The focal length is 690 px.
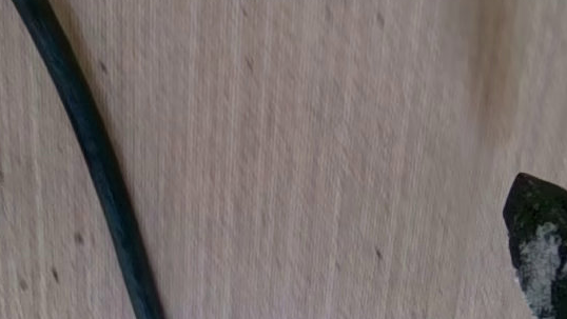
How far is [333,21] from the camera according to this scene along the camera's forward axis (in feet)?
0.389

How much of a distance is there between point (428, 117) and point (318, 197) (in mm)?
24

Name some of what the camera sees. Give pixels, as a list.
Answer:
- black ethernet cable (106, 181)

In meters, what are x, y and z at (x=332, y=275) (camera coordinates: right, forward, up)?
(0.009, 0.131, -0.022)

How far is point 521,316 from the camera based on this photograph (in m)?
0.141

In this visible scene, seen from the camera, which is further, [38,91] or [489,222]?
[489,222]

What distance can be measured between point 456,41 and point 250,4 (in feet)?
0.118

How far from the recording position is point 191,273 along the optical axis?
0.126 metres

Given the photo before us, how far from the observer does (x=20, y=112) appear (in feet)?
0.370

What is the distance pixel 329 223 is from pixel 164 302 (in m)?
0.034

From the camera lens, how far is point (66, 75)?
0.110m

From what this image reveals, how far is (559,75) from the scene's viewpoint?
12.8cm

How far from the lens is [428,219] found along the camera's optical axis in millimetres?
131

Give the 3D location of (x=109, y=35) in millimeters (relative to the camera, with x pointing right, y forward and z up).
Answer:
(-29, 112, 20)

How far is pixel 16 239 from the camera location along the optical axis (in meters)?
0.118
